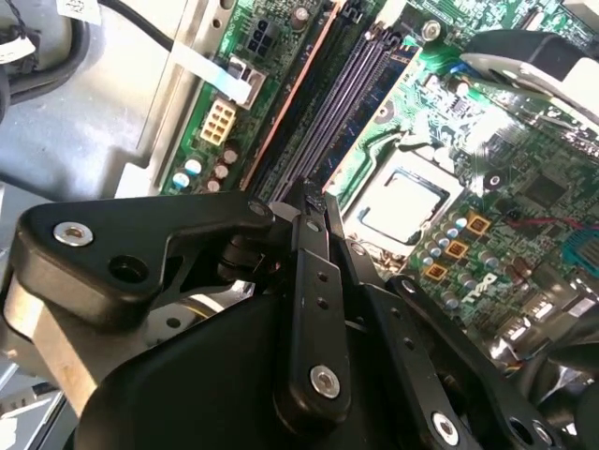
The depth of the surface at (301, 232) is 11.4 cm.
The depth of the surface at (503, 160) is 19.5 cm.
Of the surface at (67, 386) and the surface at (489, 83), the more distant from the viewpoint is the surface at (489, 83).
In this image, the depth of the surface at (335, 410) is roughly 6.0 cm.
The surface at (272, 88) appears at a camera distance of 17.0 cm.
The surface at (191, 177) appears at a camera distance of 19.1 cm.
